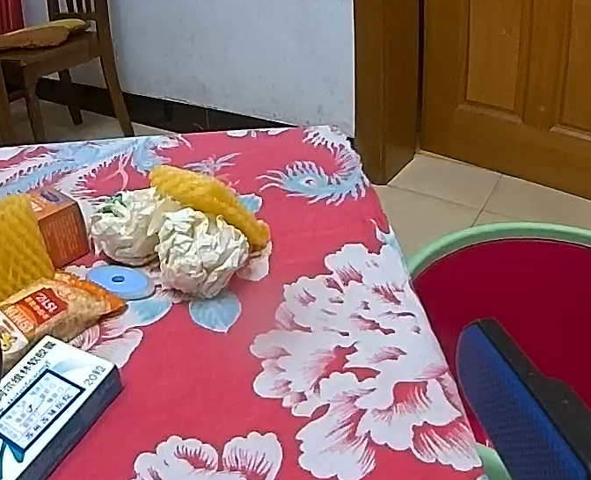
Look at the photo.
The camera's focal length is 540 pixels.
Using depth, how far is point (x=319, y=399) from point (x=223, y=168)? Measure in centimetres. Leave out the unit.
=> 28.0
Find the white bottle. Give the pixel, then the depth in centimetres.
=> not found
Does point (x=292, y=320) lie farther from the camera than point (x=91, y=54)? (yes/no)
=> no
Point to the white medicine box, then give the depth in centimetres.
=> (x=46, y=409), 23.3 cm
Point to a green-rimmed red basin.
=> (x=572, y=323)
